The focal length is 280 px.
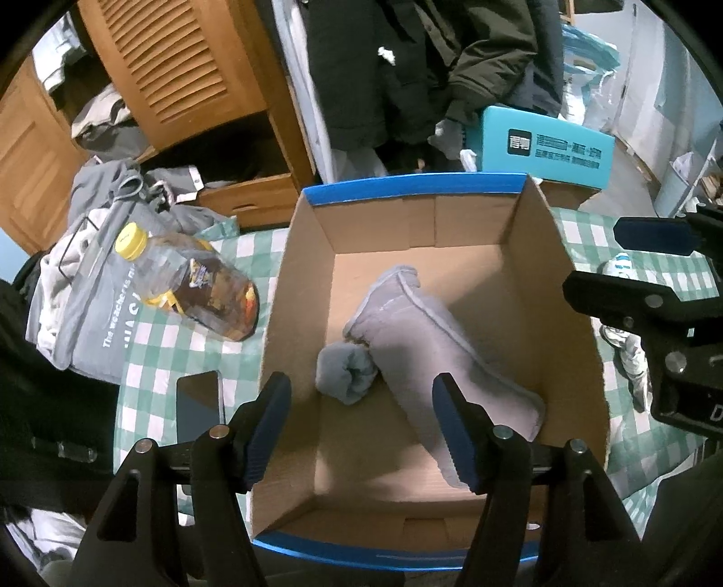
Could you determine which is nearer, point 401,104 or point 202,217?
point 401,104

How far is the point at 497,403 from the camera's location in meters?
0.200

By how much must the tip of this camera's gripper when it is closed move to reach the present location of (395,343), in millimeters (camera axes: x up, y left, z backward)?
(2, -29, -95)

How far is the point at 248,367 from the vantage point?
310 millimetres

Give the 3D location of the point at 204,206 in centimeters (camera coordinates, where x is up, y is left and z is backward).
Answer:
(32.1, 51.0, -76.3)

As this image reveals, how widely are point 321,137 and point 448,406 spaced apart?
61.1 cm

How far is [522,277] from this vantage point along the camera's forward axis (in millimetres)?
259

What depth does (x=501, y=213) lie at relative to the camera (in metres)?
0.256

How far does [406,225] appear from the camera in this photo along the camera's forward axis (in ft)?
0.960

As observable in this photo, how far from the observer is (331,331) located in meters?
0.303

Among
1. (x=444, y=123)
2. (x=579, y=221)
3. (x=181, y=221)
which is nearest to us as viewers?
(x=579, y=221)

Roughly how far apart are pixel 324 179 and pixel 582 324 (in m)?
0.646

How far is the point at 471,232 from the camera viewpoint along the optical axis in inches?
11.47

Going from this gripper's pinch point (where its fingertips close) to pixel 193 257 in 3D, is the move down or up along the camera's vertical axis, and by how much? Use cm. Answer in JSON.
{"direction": "up", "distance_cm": 7.7}

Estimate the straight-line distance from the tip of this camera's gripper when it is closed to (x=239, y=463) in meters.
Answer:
0.076

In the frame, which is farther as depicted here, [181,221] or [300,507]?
[181,221]

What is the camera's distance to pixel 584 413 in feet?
0.439

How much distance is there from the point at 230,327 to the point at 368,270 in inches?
6.81

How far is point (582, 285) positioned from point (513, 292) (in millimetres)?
210

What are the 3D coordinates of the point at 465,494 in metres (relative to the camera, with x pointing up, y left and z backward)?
(-0.179, -0.099, -0.201)

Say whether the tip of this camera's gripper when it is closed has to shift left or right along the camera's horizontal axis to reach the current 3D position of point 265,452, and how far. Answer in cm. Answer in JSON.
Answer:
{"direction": "left", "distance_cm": 3.1}

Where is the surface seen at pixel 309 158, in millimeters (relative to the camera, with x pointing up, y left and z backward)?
(400, 137, -678)

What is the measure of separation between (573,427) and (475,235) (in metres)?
0.229

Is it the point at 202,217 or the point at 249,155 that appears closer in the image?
the point at 202,217

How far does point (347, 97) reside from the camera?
15.69 inches

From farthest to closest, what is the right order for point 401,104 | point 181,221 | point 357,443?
point 181,221
point 401,104
point 357,443

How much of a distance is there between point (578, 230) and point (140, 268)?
0.530 meters
